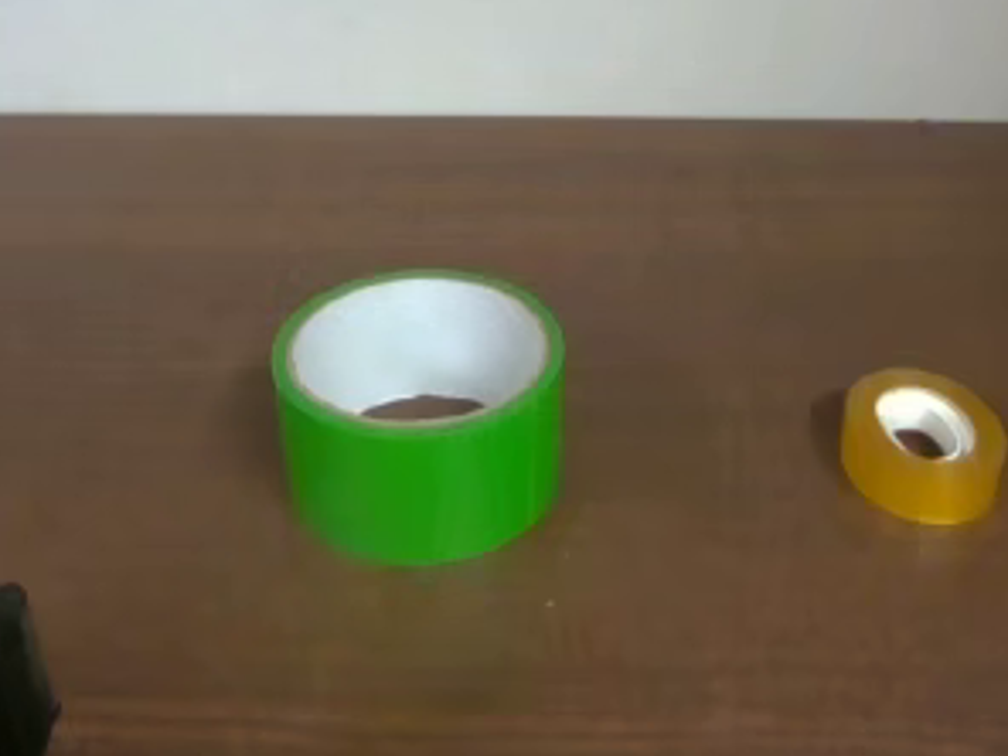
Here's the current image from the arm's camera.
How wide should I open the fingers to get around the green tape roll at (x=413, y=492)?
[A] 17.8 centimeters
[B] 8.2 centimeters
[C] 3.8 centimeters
[B]
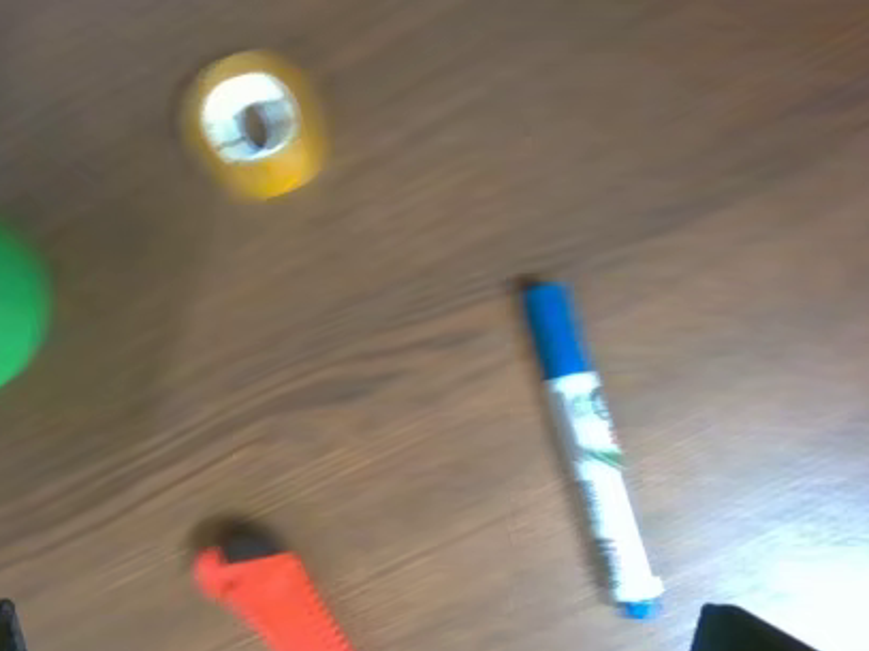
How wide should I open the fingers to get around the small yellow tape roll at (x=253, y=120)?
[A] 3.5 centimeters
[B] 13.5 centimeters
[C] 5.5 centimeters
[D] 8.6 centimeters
[C]
